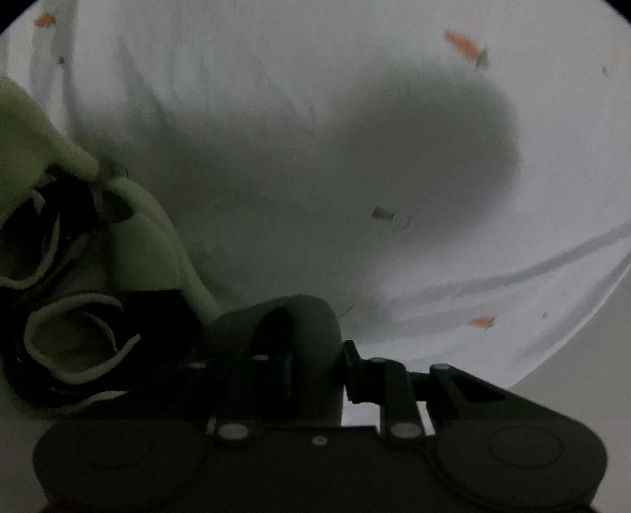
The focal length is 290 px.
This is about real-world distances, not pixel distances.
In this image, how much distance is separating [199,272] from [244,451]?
33.4 centimetres

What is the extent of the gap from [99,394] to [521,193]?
50.0cm

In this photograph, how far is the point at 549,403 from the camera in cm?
49.9

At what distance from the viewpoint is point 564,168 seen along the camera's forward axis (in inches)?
12.28

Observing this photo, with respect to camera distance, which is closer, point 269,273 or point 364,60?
point 364,60

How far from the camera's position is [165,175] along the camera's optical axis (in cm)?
28.1

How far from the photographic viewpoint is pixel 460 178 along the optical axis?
0.314 meters

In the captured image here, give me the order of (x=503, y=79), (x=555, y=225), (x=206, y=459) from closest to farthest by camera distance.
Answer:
(x=206, y=459) → (x=503, y=79) → (x=555, y=225)

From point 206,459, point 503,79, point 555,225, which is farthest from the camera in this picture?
point 555,225

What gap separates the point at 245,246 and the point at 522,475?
13.25 inches

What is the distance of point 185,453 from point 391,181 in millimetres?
318

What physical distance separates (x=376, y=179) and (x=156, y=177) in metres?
0.250

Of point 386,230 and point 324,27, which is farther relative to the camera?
point 386,230

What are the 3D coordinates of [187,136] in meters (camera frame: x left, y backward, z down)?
(0.144, -0.262, -0.145)

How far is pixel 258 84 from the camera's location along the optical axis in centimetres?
24.4

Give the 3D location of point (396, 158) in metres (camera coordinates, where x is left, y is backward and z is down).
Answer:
(-0.081, -0.298, -0.127)

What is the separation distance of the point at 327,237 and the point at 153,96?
0.261 m

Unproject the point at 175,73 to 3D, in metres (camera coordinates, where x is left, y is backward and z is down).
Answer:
(0.154, -0.223, -0.207)

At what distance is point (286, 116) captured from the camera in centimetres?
26.6

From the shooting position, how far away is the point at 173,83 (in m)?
0.228

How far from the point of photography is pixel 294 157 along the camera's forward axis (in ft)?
0.952

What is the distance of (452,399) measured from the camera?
2.87 inches
